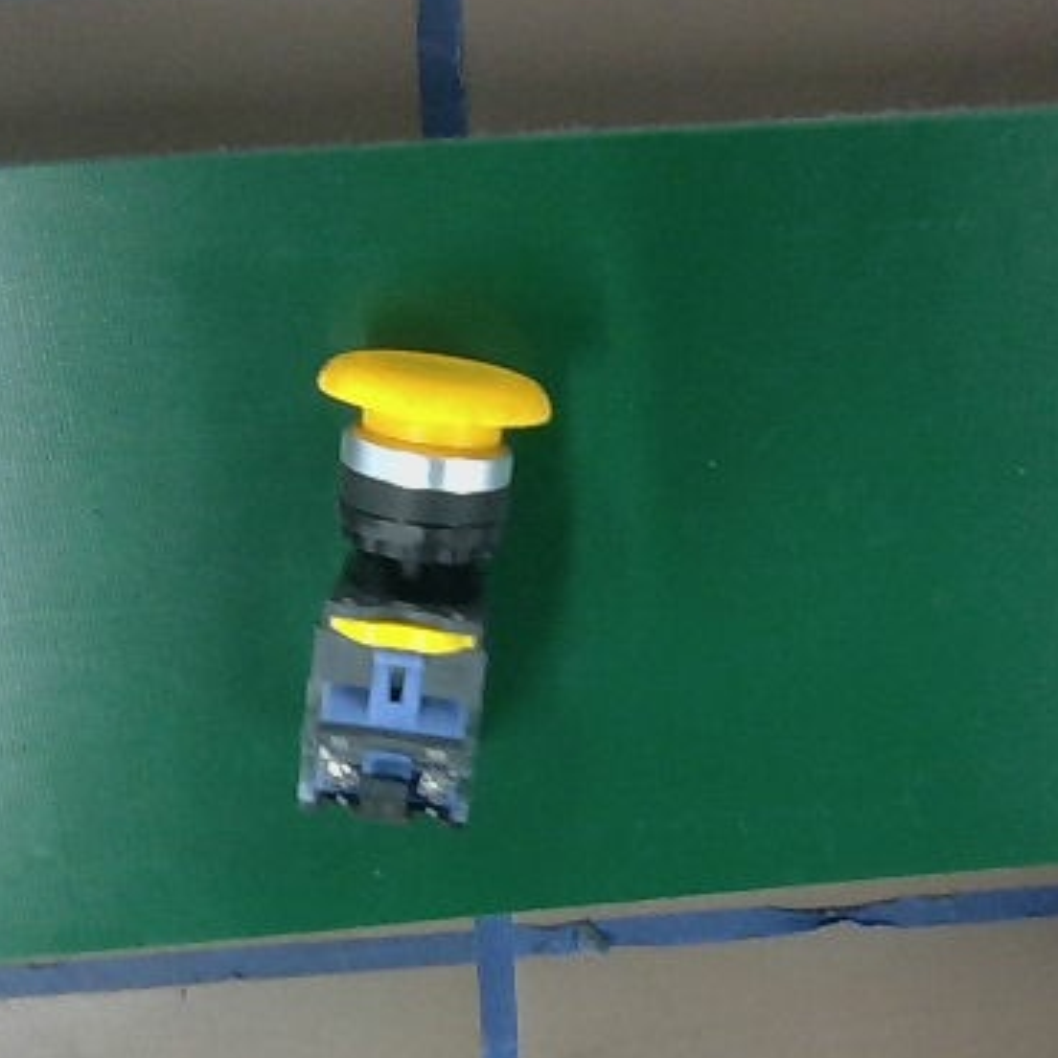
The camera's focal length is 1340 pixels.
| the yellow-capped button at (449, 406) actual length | 1.5 in. |
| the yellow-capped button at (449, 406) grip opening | 0.7 in. |
